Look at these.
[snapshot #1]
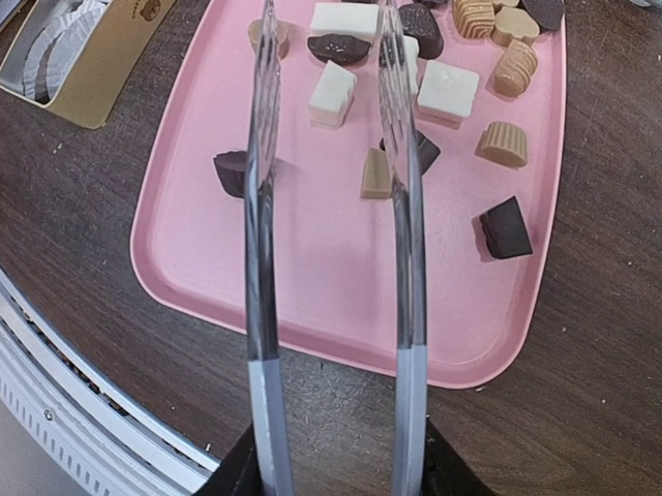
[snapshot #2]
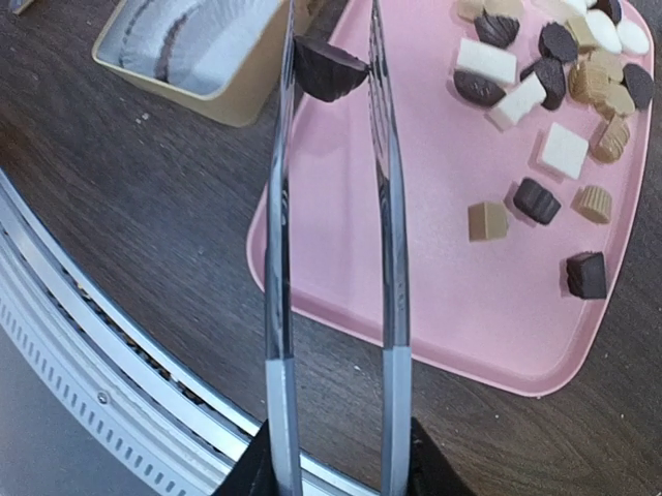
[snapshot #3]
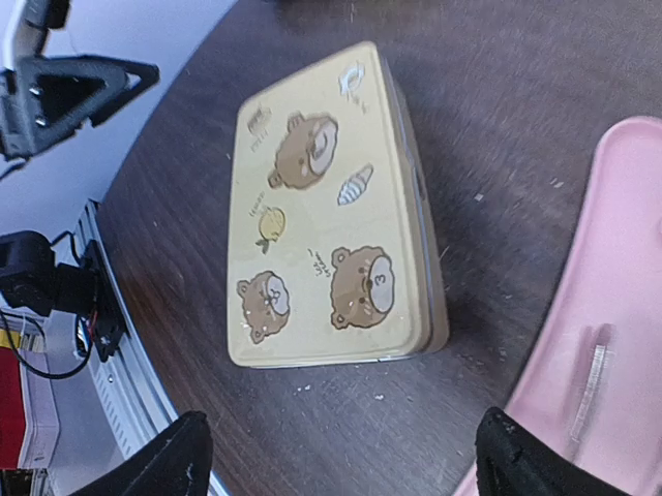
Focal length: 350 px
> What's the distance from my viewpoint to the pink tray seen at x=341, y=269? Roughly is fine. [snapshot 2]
It's about 8 inches away.
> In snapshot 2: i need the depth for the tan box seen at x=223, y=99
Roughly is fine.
6 inches.
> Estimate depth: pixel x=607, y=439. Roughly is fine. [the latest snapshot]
The depth is 5 inches.
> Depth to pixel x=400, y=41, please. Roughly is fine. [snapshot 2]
The depth is 8 inches.
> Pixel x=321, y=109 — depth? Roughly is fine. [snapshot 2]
Estimated at 8 inches.
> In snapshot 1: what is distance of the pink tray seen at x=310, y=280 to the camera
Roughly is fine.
Estimated at 7 inches.
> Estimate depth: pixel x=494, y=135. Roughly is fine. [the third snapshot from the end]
Roughly 6 inches from the viewpoint.
